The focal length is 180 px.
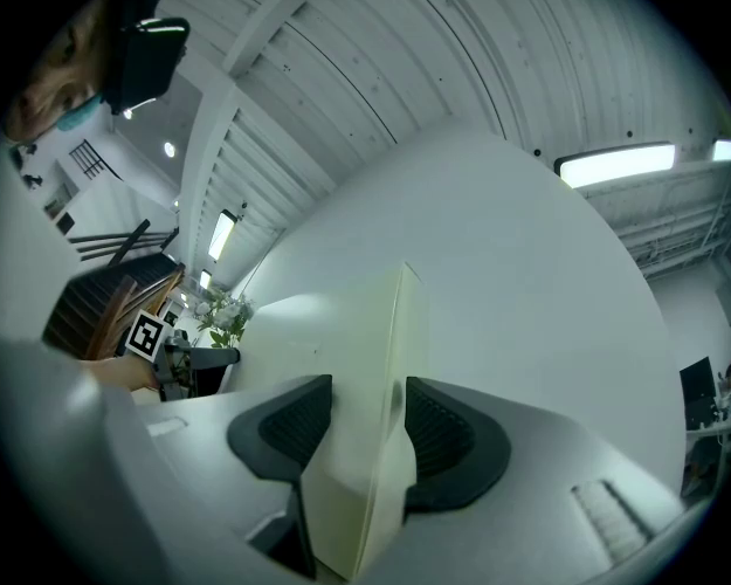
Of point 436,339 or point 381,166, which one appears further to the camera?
point 381,166

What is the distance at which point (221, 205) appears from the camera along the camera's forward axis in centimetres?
181.9

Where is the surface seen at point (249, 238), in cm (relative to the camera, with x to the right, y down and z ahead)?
(-169.3, -79.0, 226.1)

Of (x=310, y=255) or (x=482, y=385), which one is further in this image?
(x=310, y=255)

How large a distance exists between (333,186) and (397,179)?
2.831ft

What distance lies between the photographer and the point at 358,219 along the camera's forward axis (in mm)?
566

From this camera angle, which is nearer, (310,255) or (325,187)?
(310,255)

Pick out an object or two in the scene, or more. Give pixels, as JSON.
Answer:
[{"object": "board", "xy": [360, 382]}]

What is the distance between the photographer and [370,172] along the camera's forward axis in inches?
35.15

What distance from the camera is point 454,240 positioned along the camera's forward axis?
25.1 cm

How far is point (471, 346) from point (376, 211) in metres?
0.470

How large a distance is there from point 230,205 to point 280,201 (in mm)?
802

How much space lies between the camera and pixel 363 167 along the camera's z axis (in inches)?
44.75

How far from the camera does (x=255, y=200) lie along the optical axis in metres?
1.722

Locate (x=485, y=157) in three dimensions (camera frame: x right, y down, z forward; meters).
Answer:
(0.292, -0.330, 0.315)

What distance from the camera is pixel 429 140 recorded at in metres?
0.640

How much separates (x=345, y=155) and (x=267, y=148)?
2.495 ft

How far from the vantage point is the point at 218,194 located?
1.683 metres
